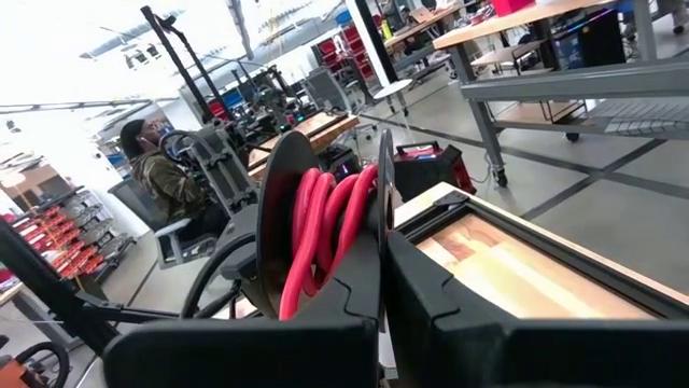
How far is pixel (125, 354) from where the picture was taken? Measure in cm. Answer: About 3.4 centimeters from the camera.
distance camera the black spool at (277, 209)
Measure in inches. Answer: Looks like 4.6 inches.
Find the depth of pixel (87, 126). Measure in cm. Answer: The depth is 453.4 centimeters.
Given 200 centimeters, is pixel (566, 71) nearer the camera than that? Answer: yes
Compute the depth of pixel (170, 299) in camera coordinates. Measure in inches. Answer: 114.4 inches.
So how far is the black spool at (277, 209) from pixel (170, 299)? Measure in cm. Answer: Roughly 326.2 centimeters in a straight line.
